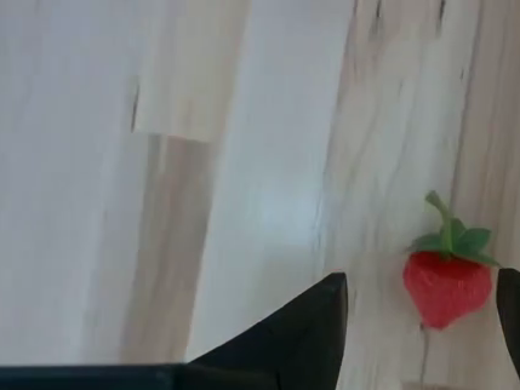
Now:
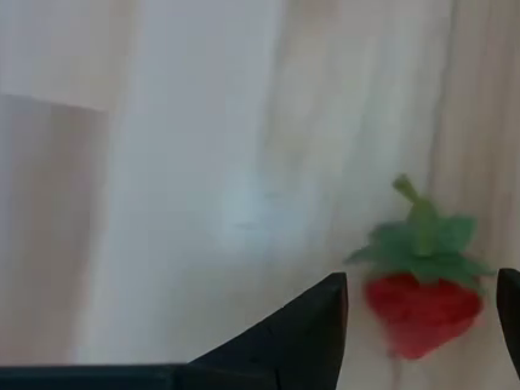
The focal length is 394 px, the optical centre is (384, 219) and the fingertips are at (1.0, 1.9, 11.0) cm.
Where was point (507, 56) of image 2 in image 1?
[514, 97]
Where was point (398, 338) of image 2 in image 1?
[426, 312]
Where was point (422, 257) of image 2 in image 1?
[447, 252]
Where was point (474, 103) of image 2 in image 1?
[488, 134]
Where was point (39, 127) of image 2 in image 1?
[166, 158]
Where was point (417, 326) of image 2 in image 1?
[442, 302]
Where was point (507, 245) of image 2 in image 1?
[513, 245]
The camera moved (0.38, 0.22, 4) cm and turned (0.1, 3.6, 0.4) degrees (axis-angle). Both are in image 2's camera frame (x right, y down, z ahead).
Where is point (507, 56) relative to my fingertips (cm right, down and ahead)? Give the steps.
Match in image 1: (514, 97)
Lens distortion: small
Without the rotation = (514, 97) rotated by (-0.1, -3.6, -0.4) degrees = (486, 99)
Disparity in y = 99 - 56 = 43 px
Pixels from centre = 99 - 219 = -120 px
Depth = (focal length × move down - pixels from centre × move ahead) / disparity = (394 × 0.22 - (-120) × 4) / 43 = (86.68 - (-480)) / 43 = 566.68 / 43 = 13.2 cm
Right of the camera = (x - centre x) × depth / focal length = (507 - 384) × 13.2 / 394 = 4.1 cm
Down from the camera = (y - centre y) × depth / focal length = (56 - 219) × 13.2 / 394 = -5.5 cm
Offset = (right, down, depth) - fingertips = (4.1, -5.5, 13.2) - (1.0, 1.9, 11.0) = (3.1, -7.4, 2.2) cm
Between the fingers? no
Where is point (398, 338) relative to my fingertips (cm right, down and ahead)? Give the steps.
Match in image 1: (426, 312)
Lens distortion: small
Without the rotation = (426, 312) rotated by (-0.1, -3.6, -0.4) degrees = (402, 312)
Disparity in y = 312 - 338 = -26 px
Pixels from centre = 312 - 219 = 93 px
Depth = (focal length × move down - pixels from centre × move ahead) / disparity = (394 × 0.22 - 93 × 4) / (-26) = (86.68 - 372) / (-26) = -285.32 / (-26) = 11.0 cm
Right of the camera = (x - centre x) × depth / focal length = (398 - 384) × 11.0 / 394 = 0.4 cm
Down from the camera = (y - centre y) × depth / focal length = (338 - 219) × 11.0 / 394 = 3.3 cm
Offset = (right, down, depth) - fingertips = (0.4, 3.3, 11.0) - (1.0, 1.9, 11.0) = (-0.6, 1.4, 0.0) cm
Between the fingers? maybe
